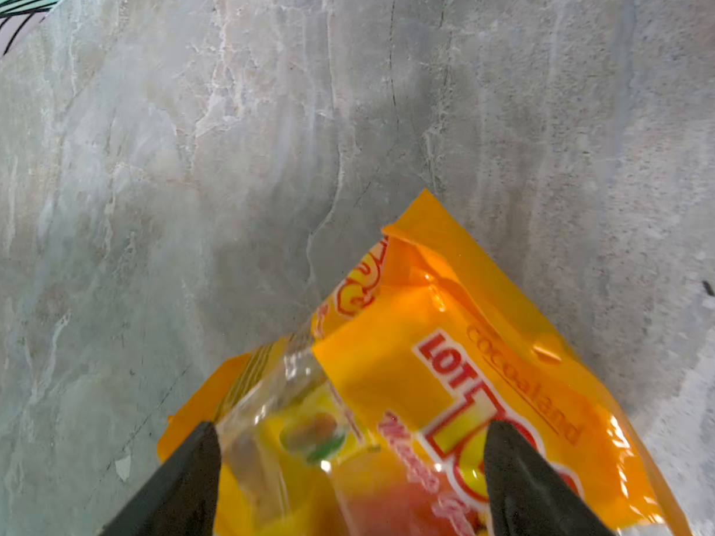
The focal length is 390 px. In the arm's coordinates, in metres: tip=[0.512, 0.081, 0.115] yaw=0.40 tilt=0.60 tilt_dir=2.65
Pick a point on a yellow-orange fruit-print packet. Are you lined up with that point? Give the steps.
Yellow-orange fruit-print packet: pixel (348, 432)
Going straight down, the gripper lands at: (430, 327)
Gap right in the image ≈ -0.008 m
Gap up in the image ≈ -0.009 m
Image right, in the arm's axes = (cos(yaw), sin(yaw)) = (cos(0.40), sin(0.40)) = (0.921, 0.389)
Image up, in the arm's axes = (-sin(yaw), cos(yaw)) = (-0.389, 0.921)
Move = gap right × image right + gap up × image up = -0.008 × (0.921, 0.389) + (-0.009) × (-0.389, 0.921) = (-0.004, -0.011) m
Goal = tip + move = (0.512, 0.081) + (-0.004, -0.011) = (0.508, 0.070) m
Length of the move = √((-0.004)² + (-0.011)²) = 0.012 m
Lined up (within 0.02 m)? 0.012 < 0.02, so yes
